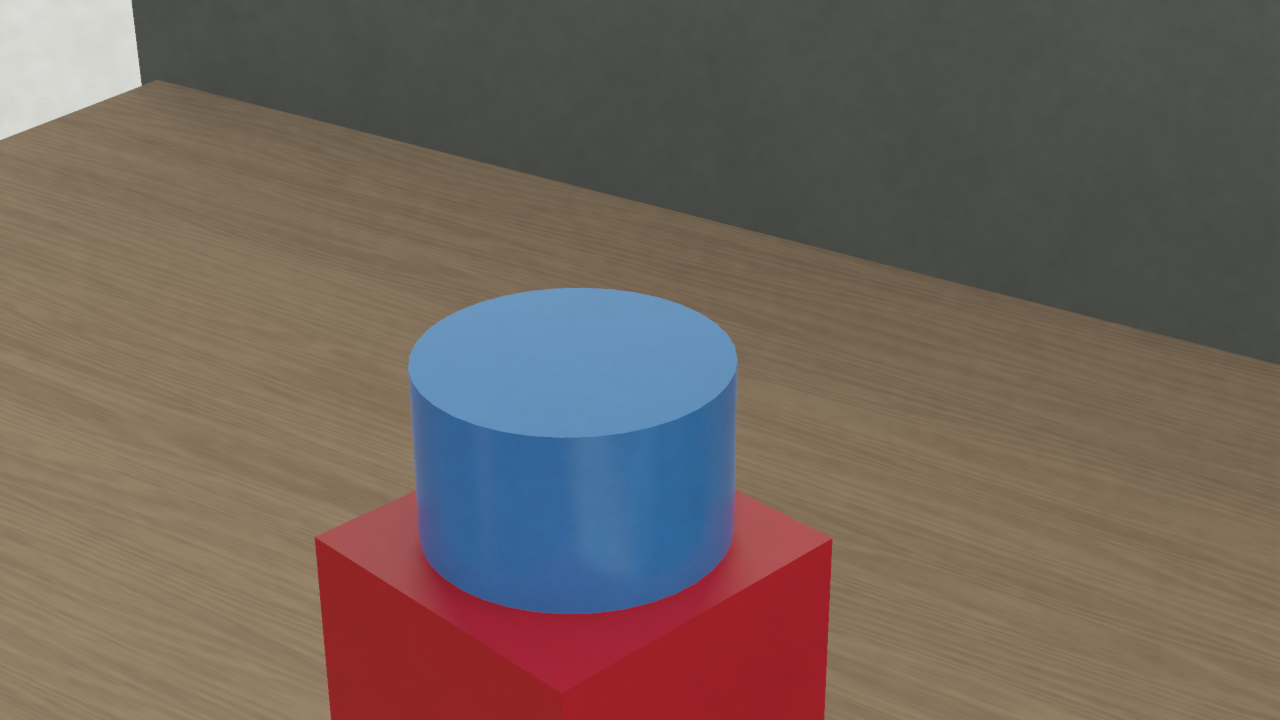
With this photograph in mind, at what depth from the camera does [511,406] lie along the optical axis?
0.24m

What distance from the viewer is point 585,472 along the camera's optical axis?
0.24 metres

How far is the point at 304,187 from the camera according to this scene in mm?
890

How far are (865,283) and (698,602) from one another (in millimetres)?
560

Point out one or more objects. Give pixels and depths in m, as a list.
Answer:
- cylinder (574, 448): 0.236 m

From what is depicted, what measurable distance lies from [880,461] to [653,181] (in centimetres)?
23.1

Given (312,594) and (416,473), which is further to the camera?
(312,594)

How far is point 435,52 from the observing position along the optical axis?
906 mm

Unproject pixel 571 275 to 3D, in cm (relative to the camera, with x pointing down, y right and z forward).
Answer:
(-3.3, -2.7, 80.7)

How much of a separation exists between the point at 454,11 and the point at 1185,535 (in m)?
0.41

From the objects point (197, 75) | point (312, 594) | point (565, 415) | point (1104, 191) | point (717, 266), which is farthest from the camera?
point (197, 75)

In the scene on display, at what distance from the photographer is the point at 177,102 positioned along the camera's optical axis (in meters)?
0.99

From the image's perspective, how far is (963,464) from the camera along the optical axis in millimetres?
673

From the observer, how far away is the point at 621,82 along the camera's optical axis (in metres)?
0.85

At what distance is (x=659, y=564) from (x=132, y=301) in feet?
1.90

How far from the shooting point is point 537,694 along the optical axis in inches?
9.30

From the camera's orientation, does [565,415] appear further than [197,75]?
No

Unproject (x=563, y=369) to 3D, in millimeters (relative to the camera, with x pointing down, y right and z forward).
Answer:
(1, -9, 251)
